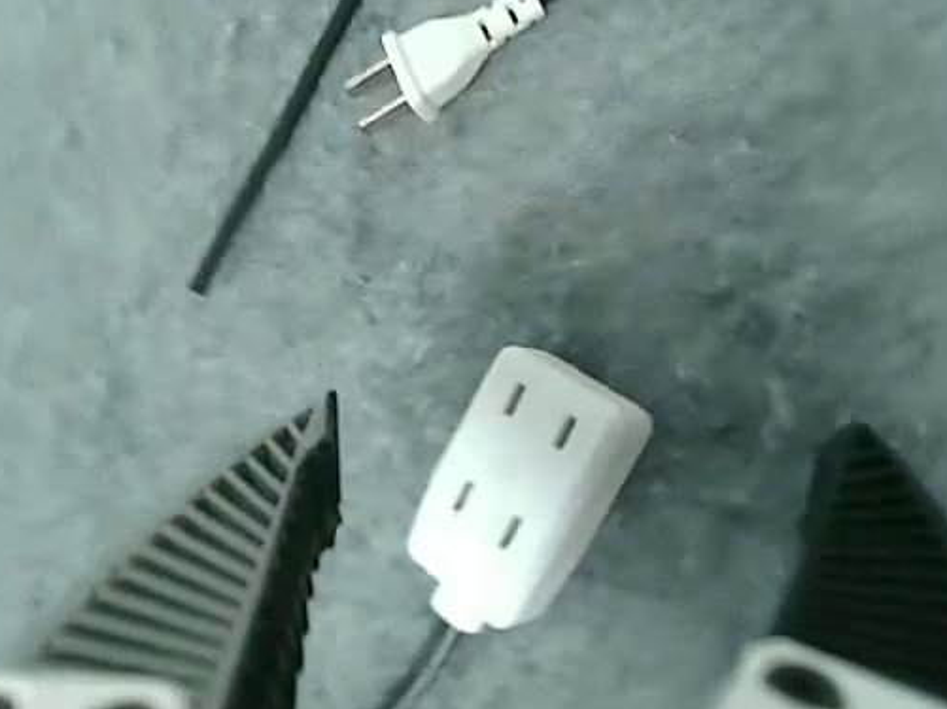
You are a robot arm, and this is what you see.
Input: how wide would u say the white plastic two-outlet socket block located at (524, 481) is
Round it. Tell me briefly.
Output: 3 cm, roughly.
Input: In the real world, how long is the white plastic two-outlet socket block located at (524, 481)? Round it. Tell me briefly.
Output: Looks like 6 cm.
